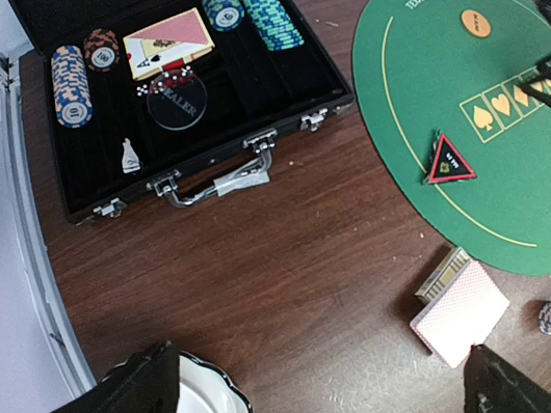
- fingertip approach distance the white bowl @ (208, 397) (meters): 0.08
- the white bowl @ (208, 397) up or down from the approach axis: down
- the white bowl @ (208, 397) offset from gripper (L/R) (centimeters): left: 8
